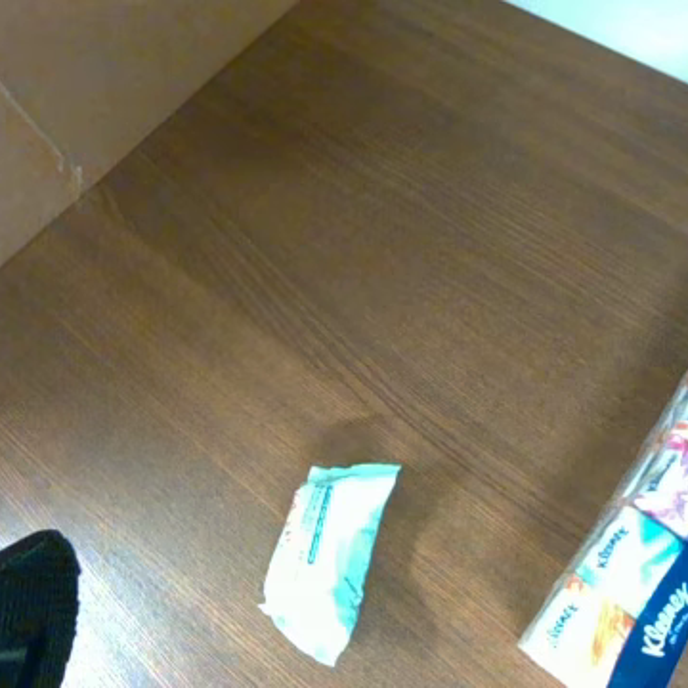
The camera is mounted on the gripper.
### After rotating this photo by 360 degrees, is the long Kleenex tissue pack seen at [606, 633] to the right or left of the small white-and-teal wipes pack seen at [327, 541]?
right

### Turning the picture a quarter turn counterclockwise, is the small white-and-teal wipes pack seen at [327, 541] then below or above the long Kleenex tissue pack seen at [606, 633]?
below

